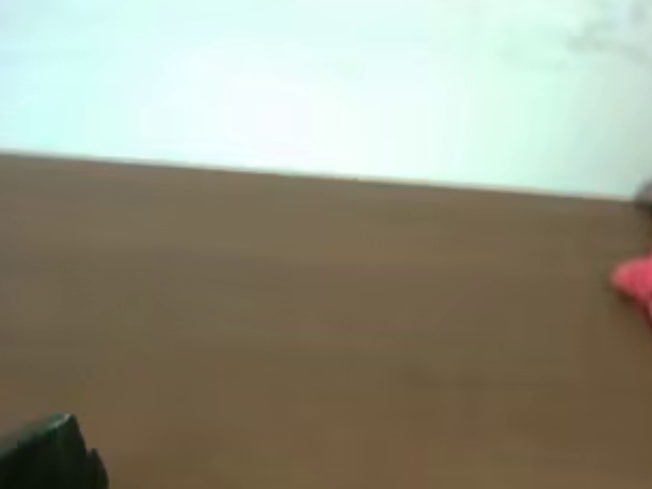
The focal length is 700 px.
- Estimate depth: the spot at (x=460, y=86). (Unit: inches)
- approximately 22.8 inches
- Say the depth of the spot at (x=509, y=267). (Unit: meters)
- approximately 0.507 meters
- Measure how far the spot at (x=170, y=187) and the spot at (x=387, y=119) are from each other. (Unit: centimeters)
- approximately 19.6 centimeters
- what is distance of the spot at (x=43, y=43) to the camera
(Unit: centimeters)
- approximately 62.8 centimeters
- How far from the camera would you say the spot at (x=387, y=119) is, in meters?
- approximately 0.606 meters
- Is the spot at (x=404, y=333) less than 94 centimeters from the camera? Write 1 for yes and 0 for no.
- 1
